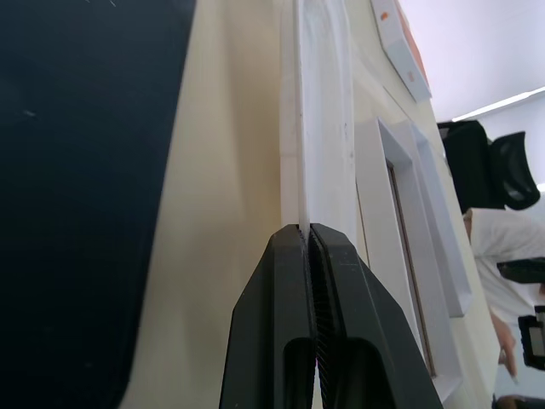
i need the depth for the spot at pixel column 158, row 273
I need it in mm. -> Around 87 mm.
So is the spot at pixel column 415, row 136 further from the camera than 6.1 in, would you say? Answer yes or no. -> Yes
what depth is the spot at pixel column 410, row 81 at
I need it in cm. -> Approximately 51.8 cm.
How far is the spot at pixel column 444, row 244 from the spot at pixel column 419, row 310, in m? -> Best guess: 0.104 m.
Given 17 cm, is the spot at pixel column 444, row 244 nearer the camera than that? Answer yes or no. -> No
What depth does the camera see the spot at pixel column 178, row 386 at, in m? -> Roughly 0.081 m.
